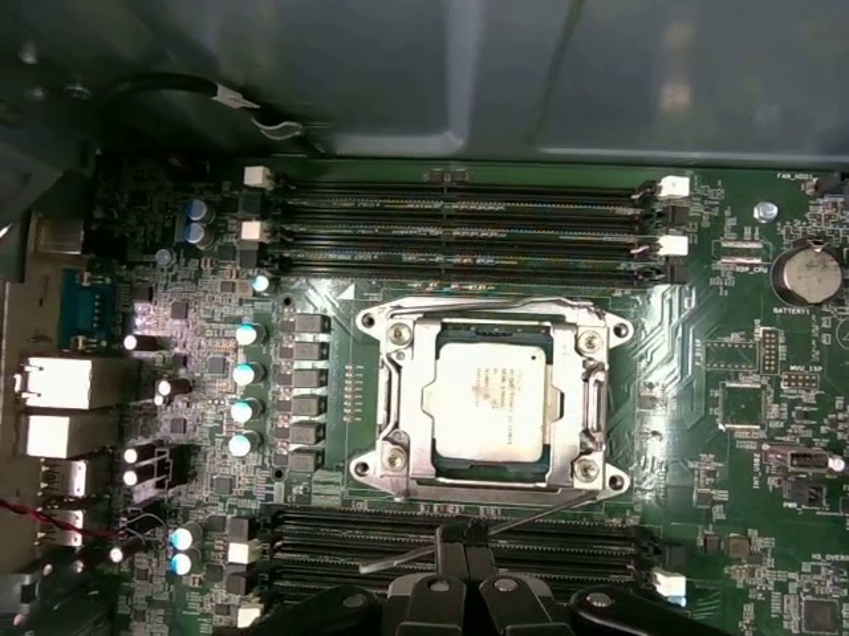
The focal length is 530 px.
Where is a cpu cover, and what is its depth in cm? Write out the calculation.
Pixel: (487, 314)
Edges: (377, 397), (607, 405)
Size in the image = sqrt((607 - 377)^2 + (405 - 397)^2) = 230 px
Real size ≈ 8.4 cm
Distance from the camera = focal length * real size / size in the image = 530 * 8.4 / 230 = 19.4 cm
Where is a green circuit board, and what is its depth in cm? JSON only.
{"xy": [743, 331], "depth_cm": 19.3}
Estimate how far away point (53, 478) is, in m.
0.189
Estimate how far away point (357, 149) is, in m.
0.201
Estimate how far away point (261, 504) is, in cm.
20.0
